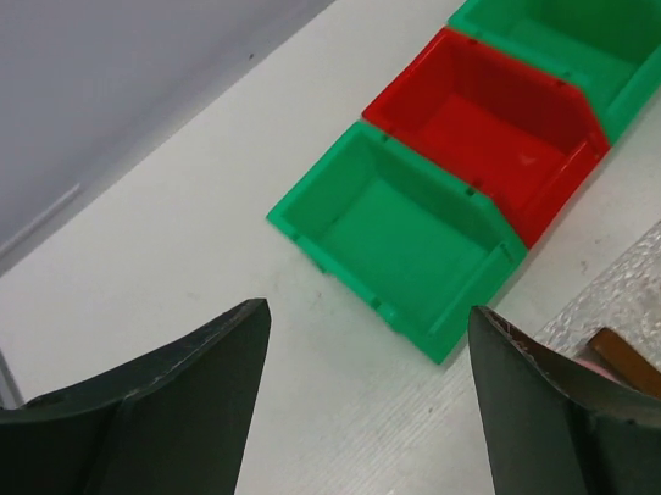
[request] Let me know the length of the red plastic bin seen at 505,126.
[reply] 18.0 cm
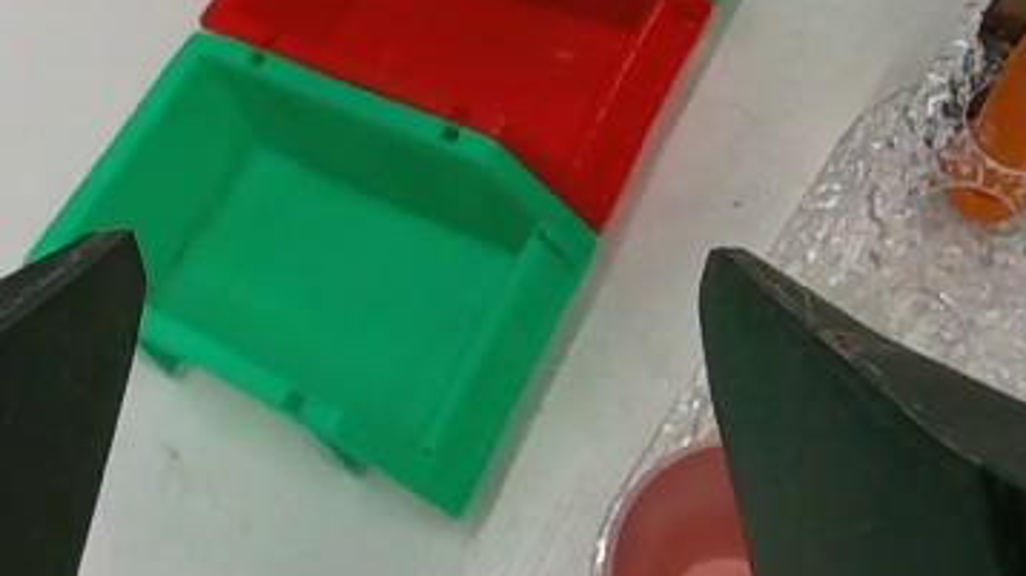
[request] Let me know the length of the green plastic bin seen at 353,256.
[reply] 18.4 cm
